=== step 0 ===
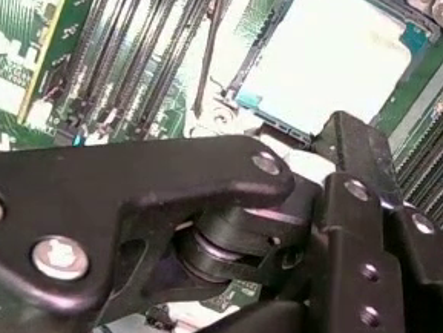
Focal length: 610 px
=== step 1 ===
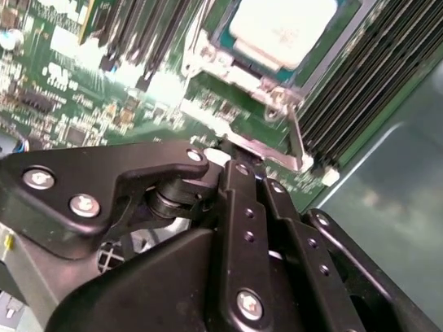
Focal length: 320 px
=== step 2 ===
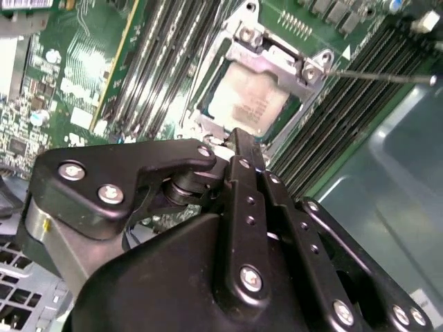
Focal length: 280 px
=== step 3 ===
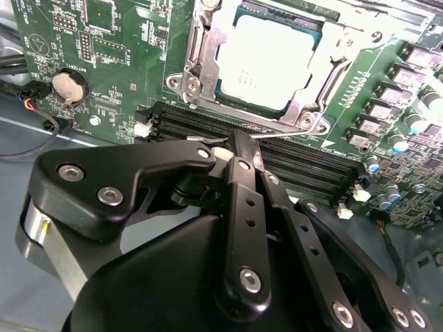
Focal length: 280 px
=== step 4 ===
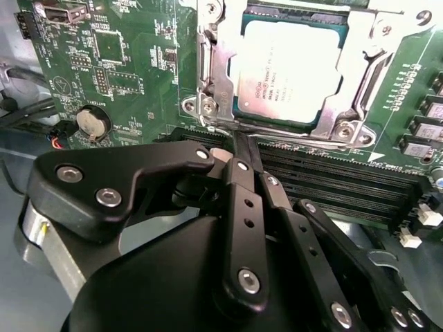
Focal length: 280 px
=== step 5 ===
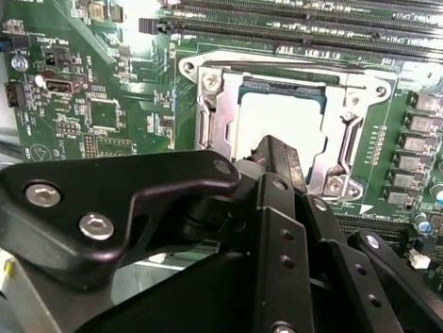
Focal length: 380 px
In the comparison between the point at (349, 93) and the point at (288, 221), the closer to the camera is the point at (288, 221).
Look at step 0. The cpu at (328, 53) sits twenty centimetres from the camera.
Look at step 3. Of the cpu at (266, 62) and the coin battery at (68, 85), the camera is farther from the coin battery.
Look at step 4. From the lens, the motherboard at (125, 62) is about fifteen centimetres away.
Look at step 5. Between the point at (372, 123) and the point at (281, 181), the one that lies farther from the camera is the point at (372, 123).
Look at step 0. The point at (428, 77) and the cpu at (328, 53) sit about four centimetres from each other.
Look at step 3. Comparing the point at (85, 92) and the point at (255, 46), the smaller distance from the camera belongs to the point at (255, 46).
